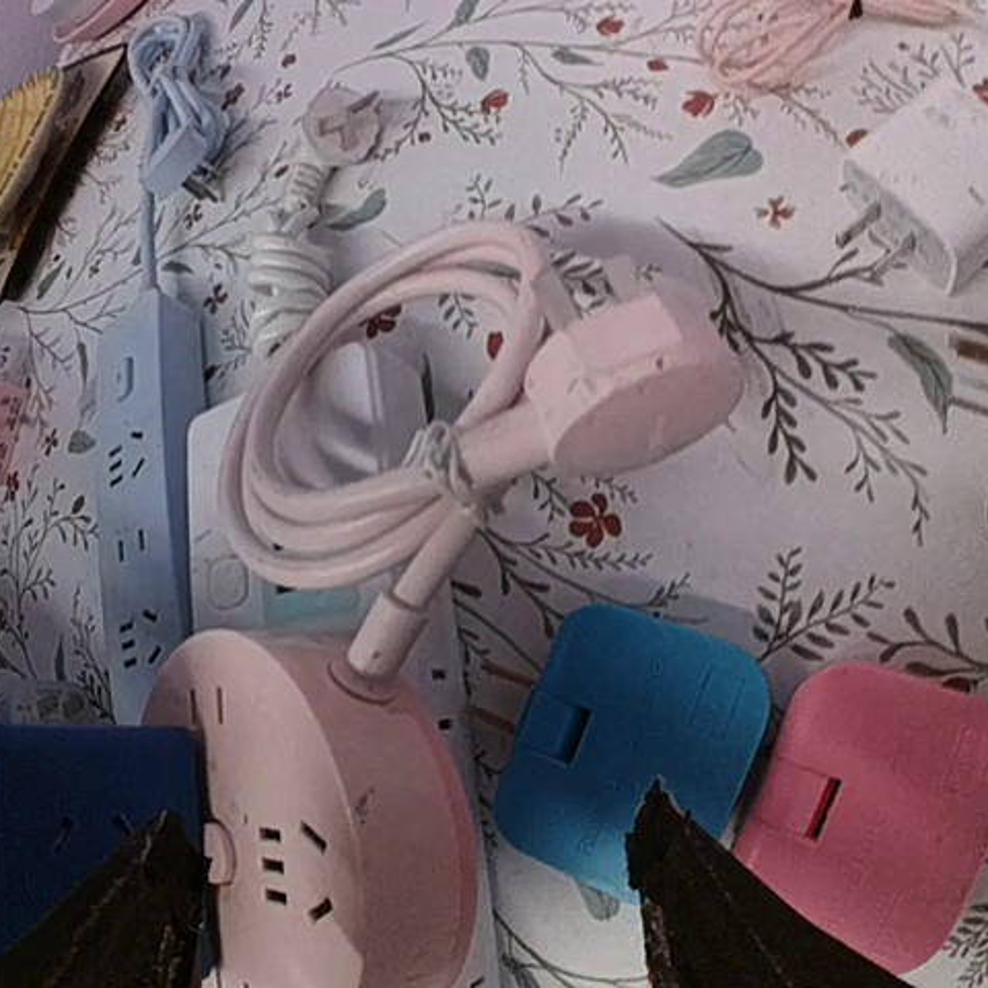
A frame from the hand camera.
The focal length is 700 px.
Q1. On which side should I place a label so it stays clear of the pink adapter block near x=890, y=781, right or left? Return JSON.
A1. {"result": "left"}

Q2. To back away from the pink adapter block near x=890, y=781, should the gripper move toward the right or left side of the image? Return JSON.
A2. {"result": "left"}

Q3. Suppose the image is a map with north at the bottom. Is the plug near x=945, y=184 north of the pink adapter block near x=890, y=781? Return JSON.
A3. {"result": "no"}

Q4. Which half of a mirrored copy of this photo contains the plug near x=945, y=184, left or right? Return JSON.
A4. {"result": "left"}

